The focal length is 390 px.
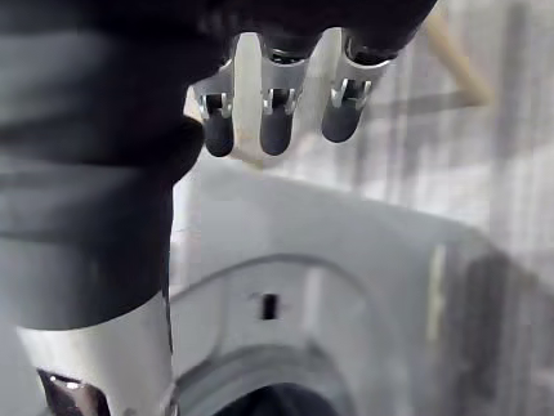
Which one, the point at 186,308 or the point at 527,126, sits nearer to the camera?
the point at 186,308

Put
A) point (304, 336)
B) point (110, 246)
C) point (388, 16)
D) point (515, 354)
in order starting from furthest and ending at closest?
point (515, 354) > point (304, 336) > point (388, 16) > point (110, 246)

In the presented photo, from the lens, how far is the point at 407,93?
0.714 m

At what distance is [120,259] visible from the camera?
0.189 ft

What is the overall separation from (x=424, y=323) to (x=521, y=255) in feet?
0.652

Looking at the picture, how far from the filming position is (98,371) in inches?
2.42

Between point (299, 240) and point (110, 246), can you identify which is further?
point (299, 240)

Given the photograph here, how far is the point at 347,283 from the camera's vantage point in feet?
1.152

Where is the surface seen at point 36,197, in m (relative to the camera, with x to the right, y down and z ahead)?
(-0.032, -0.001, 0.048)

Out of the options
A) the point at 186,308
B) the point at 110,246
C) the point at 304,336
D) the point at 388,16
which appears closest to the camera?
the point at 110,246

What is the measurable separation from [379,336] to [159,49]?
1.289 feet

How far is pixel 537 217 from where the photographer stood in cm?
57.2

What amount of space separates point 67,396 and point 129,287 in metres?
0.024

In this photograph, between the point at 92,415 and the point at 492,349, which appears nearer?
the point at 92,415

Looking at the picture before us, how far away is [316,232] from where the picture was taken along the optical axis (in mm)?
319

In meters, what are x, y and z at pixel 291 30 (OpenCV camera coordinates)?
(0.003, -0.035, 0.080)

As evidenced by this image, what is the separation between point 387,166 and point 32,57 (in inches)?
28.11

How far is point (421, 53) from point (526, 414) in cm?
56.8

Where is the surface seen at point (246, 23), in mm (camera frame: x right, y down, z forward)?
(-6, -33, 72)

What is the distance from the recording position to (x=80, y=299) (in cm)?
5.6

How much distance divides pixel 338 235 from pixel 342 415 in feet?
0.527

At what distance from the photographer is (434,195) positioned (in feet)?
2.169

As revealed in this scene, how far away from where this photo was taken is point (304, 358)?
30.1cm
